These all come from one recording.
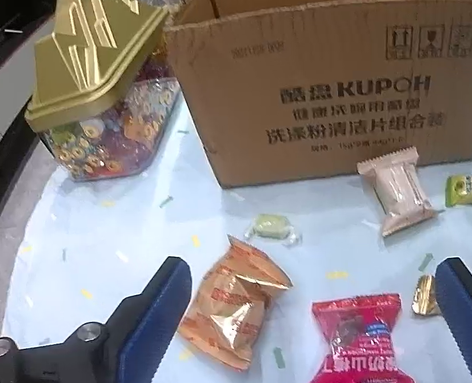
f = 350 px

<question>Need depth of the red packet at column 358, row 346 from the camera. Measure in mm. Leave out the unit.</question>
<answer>168</answer>
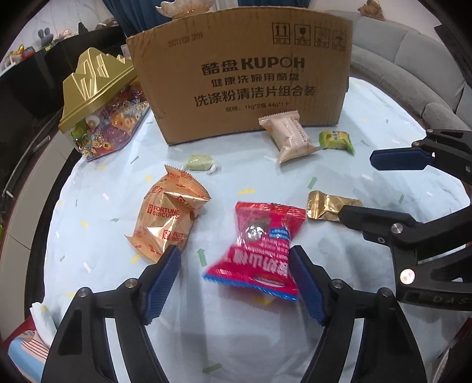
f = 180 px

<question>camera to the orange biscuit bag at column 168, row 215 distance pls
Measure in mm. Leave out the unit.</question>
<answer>125</answer>
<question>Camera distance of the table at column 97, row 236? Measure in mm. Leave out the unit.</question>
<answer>159</answer>
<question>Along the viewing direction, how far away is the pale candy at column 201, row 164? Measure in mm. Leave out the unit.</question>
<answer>182</answer>
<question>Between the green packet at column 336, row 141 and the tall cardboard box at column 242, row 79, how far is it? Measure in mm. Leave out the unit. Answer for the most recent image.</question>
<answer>122</answer>
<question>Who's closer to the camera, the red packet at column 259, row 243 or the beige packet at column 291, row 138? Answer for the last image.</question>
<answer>red packet</answer>
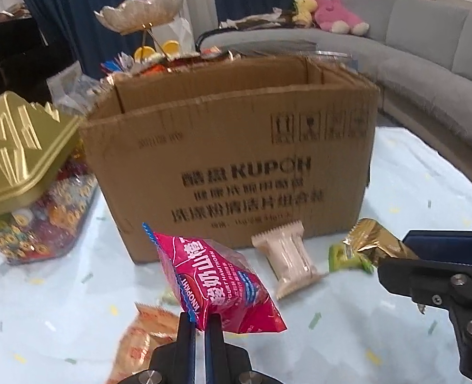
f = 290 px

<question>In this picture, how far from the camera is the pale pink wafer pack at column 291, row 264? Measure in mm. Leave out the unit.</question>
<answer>229</answer>
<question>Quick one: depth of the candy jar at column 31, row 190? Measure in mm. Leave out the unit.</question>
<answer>242</answer>
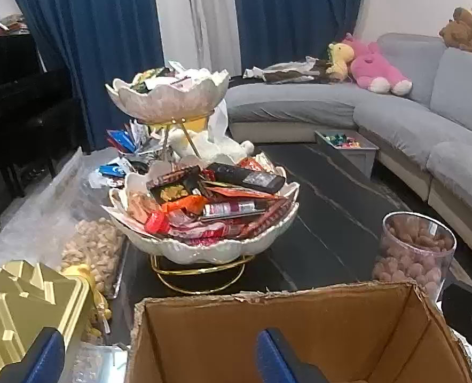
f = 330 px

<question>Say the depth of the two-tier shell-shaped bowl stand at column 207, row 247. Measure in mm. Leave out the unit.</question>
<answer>371</answer>
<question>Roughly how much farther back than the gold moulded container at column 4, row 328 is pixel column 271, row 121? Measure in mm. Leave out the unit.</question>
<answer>1622</answer>
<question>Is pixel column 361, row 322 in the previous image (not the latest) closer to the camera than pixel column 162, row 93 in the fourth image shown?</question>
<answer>Yes</answer>
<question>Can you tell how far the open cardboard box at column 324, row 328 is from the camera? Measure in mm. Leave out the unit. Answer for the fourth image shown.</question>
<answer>251</answer>
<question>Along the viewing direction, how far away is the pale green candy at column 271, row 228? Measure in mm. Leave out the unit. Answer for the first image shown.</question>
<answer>262</answer>
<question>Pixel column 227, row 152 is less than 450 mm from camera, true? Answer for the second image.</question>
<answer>Yes</answer>
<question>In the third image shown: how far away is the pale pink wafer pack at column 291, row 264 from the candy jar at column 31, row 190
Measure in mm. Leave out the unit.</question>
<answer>256</answer>
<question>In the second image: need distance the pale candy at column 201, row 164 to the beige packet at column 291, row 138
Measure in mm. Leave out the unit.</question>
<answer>94</answer>
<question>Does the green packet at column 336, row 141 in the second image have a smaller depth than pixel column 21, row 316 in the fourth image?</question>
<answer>Yes</answer>
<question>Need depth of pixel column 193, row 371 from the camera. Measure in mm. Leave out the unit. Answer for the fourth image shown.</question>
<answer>264</answer>
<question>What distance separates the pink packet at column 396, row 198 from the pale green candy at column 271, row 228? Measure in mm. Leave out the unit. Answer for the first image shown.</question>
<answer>94</answer>
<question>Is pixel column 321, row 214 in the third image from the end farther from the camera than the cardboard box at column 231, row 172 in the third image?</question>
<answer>No</answer>
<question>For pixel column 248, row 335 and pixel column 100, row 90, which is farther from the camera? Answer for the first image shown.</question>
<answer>pixel column 100, row 90</answer>
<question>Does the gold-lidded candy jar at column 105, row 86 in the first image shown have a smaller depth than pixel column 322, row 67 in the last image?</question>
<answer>Yes</answer>
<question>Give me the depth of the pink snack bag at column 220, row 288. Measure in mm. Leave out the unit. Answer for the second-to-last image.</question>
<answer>112</answer>
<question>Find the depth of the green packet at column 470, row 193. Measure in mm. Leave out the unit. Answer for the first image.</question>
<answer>223</answer>
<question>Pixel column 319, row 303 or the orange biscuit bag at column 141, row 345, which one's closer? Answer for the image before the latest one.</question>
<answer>orange biscuit bag at column 141, row 345</answer>
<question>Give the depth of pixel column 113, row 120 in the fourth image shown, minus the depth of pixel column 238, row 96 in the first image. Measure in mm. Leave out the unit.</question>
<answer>2137</answer>
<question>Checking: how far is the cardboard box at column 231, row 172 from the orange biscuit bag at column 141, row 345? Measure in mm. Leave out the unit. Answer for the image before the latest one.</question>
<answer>143</answer>
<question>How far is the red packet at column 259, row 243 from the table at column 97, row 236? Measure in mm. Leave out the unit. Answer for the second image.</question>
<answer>177</answer>
